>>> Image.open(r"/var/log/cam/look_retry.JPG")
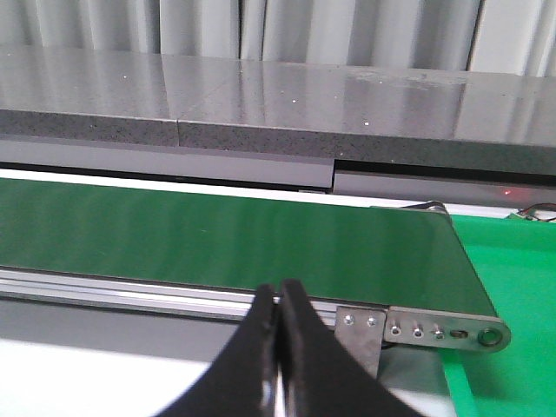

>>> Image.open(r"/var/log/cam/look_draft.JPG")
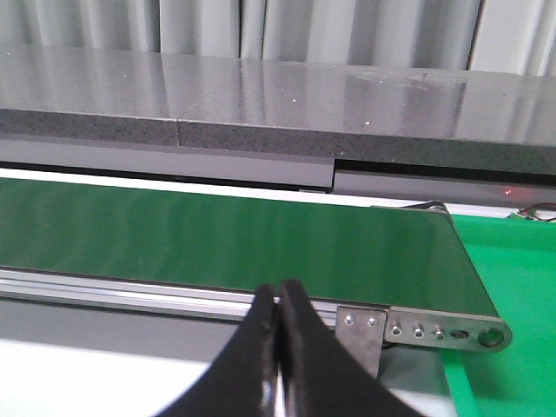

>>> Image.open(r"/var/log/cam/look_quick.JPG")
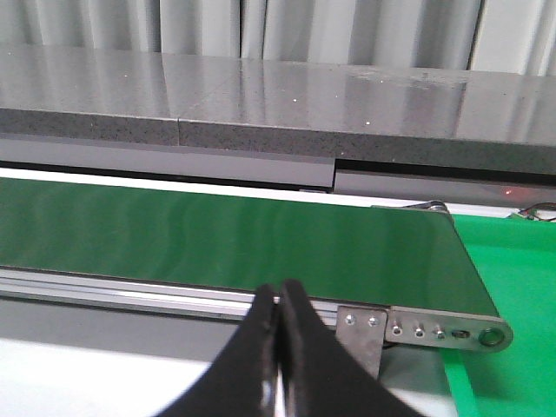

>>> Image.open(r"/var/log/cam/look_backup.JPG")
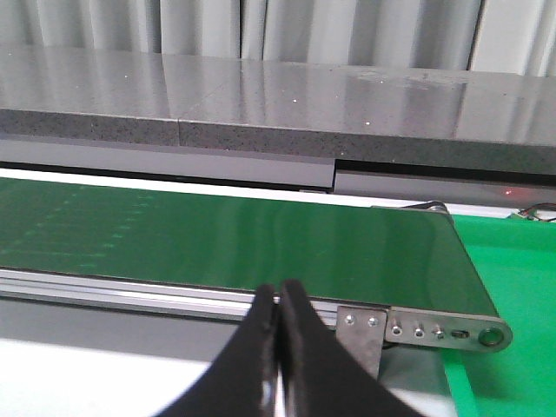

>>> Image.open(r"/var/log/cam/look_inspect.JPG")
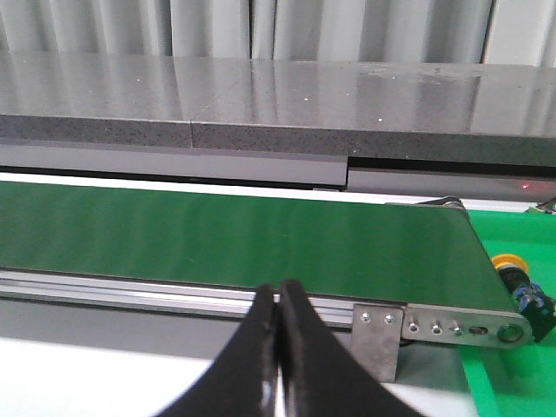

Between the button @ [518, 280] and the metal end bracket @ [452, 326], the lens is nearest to the metal end bracket.
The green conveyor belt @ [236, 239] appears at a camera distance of 0.368 m.
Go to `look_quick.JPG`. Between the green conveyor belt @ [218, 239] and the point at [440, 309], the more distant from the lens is the green conveyor belt @ [218, 239].
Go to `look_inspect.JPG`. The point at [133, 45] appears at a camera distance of 1.262 m.
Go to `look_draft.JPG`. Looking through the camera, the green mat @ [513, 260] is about 0.472 m away.
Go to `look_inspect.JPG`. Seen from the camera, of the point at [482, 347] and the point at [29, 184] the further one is the point at [29, 184].
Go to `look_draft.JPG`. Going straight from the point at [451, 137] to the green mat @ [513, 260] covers 0.176 m.
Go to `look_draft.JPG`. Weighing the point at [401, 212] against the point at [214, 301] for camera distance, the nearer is the point at [214, 301].
